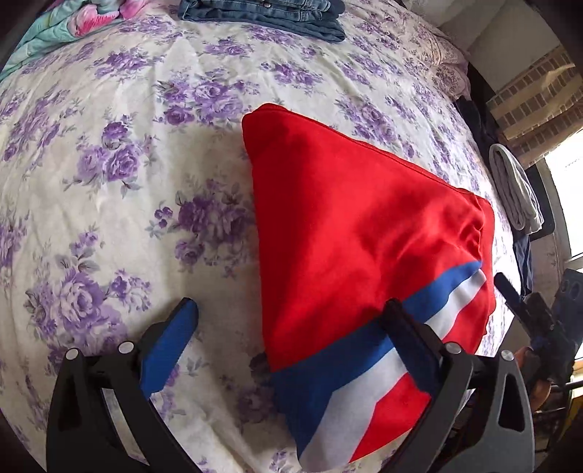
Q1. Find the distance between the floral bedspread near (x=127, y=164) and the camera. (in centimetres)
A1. Around 9.7 centimetres.

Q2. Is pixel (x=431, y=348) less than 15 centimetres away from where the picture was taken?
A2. Yes

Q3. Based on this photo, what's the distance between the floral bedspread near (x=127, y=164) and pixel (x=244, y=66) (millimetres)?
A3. My estimate is 139 millimetres.

